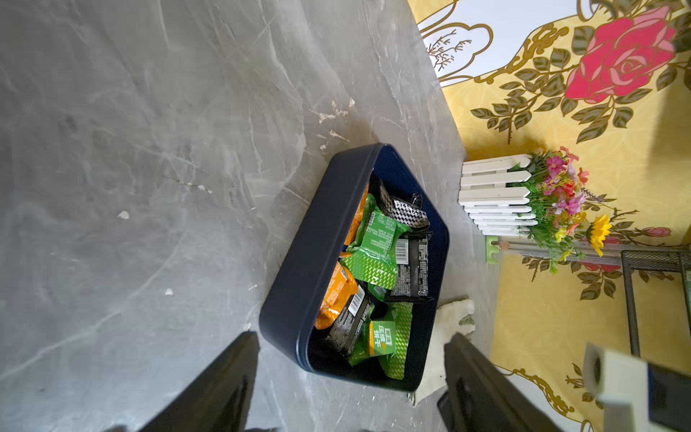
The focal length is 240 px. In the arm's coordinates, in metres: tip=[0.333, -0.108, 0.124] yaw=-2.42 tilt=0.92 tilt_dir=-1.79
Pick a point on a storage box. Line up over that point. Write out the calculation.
Storage box: at (289, 314)
Going straight down, the gripper lands at: (230, 285)
Gap right in the image ≈ 0.025 m
Gap up in the image ≈ -0.015 m
Image right, in the arm's axes = (cos(yaw), sin(yaw)) = (cos(-2.42), sin(-2.42)) = (-0.751, -0.661)
Image up, in the arm's axes = (-sin(yaw), cos(yaw)) = (0.661, -0.751)
Move = gap right · image right + gap up · image up = 0.025 · (-0.751, -0.661) + (-0.015) · (0.661, -0.751) = (-0.029, -0.005) m
Goal = tip + move = (0.333, -0.108) + (-0.029, -0.005) = (0.304, -0.113) m
Distance to move = √((-0.029)² + (-0.005)²) = 0.029 m
Already lined up (within 0.02 m)? 0.029 ≥ 0.02, so no
